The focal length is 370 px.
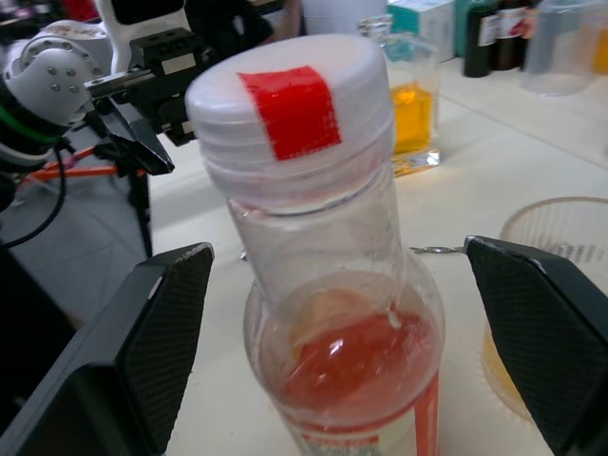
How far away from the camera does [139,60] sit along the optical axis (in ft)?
0.665

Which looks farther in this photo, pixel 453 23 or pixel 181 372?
pixel 453 23

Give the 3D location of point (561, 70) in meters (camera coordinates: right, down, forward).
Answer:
(0.290, -0.172, 0.418)

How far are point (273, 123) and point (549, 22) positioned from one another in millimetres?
482

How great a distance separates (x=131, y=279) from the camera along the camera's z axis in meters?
0.072

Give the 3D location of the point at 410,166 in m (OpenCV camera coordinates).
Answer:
(0.104, -0.056, 0.367)

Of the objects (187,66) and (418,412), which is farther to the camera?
(187,66)

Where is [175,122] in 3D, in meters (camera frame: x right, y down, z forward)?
(-0.074, -0.057, 0.211)

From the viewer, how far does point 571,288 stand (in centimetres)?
6.7

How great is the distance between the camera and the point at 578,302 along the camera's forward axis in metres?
0.064

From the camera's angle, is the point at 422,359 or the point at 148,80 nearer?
the point at 422,359

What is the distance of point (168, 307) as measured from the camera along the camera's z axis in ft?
0.233

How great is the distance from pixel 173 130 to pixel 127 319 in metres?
0.173

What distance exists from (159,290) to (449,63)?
611 mm

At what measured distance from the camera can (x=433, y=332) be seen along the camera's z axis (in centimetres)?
11.0

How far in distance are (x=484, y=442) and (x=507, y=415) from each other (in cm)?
1.9

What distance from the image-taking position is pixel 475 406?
19.7 centimetres

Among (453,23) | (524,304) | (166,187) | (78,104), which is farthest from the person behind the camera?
(453,23)

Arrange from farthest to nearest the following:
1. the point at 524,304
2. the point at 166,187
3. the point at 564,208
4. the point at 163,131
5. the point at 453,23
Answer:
the point at 453,23 → the point at 166,187 → the point at 163,131 → the point at 564,208 → the point at 524,304

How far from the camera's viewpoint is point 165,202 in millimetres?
413

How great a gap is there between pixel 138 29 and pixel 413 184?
10.18 inches

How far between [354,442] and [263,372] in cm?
3.4

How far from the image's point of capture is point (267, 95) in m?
0.061
